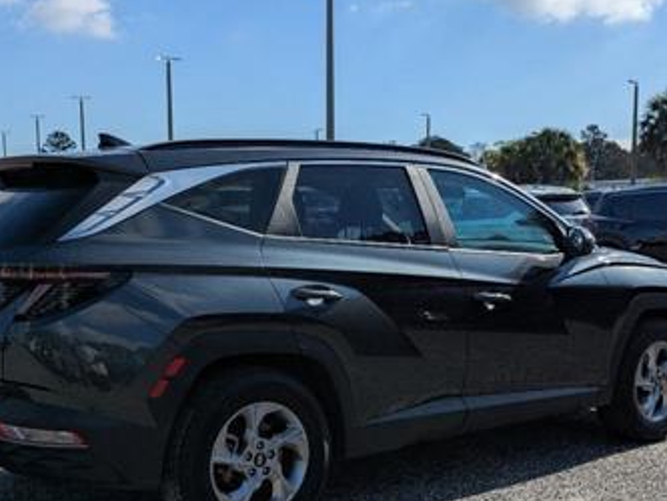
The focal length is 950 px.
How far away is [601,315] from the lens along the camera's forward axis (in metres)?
5.44

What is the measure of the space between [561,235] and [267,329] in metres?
2.22

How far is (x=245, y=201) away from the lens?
4.12 m

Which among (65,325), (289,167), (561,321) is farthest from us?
(561,321)

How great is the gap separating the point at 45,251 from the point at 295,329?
3.51ft

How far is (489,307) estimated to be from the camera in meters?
4.86

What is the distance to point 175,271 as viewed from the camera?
3.74 meters

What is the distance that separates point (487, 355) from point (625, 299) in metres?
1.20

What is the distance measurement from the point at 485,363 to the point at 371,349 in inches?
32.8

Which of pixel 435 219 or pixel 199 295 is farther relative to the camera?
pixel 435 219

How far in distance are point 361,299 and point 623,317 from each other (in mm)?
2045

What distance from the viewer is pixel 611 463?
210 inches

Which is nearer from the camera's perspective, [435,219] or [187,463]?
[187,463]

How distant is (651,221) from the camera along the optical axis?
45.7 feet

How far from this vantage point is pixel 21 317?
362cm

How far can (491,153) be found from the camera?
265 feet

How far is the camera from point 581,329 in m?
5.33

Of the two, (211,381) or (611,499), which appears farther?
(611,499)

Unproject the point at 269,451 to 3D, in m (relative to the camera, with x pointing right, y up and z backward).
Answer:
(-0.28, -0.86, -4.01)

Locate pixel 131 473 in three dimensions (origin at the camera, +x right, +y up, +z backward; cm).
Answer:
(-79, -87, -364)

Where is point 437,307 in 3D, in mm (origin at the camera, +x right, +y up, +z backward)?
(507, -279, -4598)

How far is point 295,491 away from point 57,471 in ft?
3.38

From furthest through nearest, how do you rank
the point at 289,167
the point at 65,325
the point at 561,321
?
the point at 561,321, the point at 289,167, the point at 65,325
